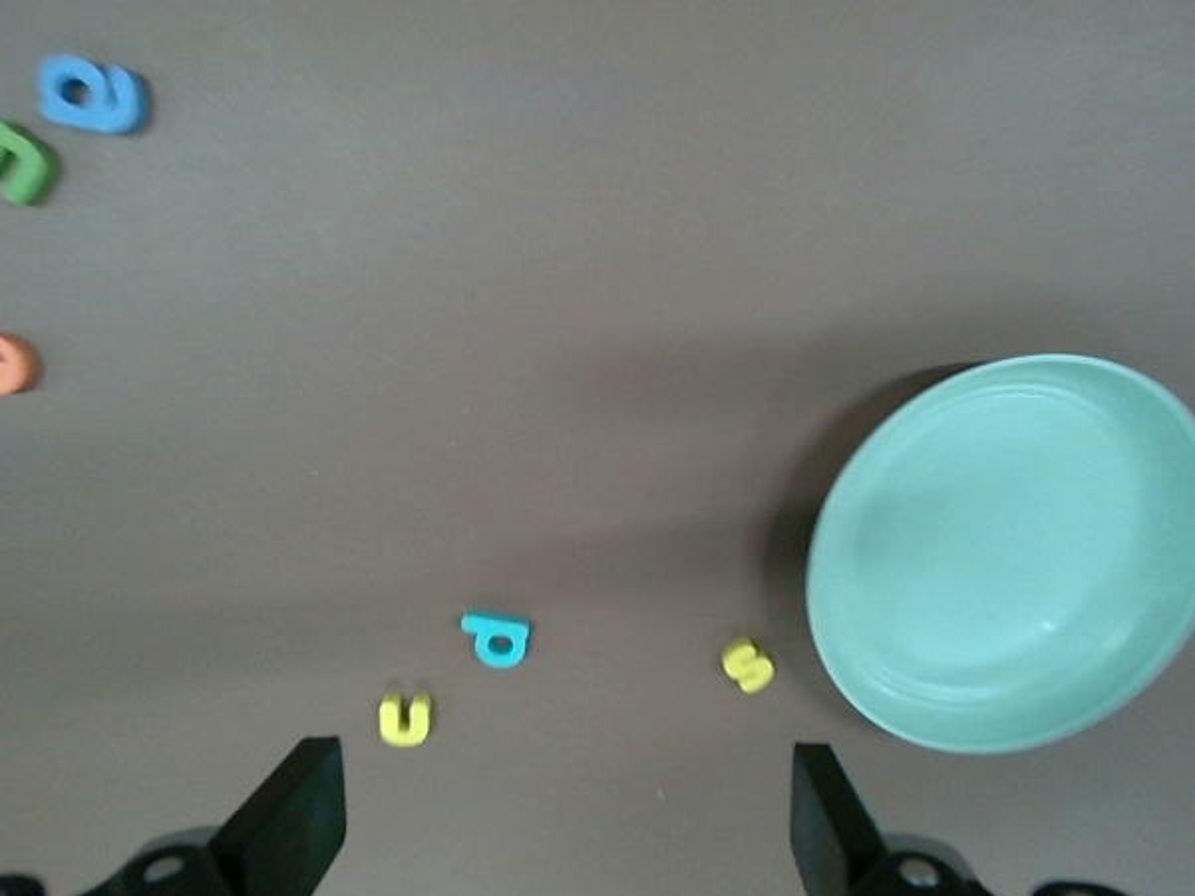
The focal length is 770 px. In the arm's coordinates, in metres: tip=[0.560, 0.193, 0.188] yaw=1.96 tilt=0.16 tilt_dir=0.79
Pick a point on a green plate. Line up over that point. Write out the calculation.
Green plate: at (1009, 549)
Spot straight below the gripper: (569, 501)
Error right in the image ≈ 0.207 m
Error up in the image ≈ -0.029 m
Image right, in the arm's axes = (cos(yaw), sin(yaw)) = (cos(1.96), sin(1.96)) = (-0.379, 0.925)
Image up, in the arm's axes = (-sin(yaw), cos(yaw)) = (-0.925, -0.379)
Move = error right × image right + error up × image up = 0.207 × (-0.379, 0.925) + (-0.029) × (-0.925, -0.379) = (-0.052, 0.202) m
New position = tip + move = (0.560, 0.193) + (-0.052, 0.202) = (0.508, 0.395) m
Length of the move = √((-0.052)² + 0.202²) = 0.209 m
Lined up to begin with (within 0.02 m)? 0.209 ≥ 0.02, so no
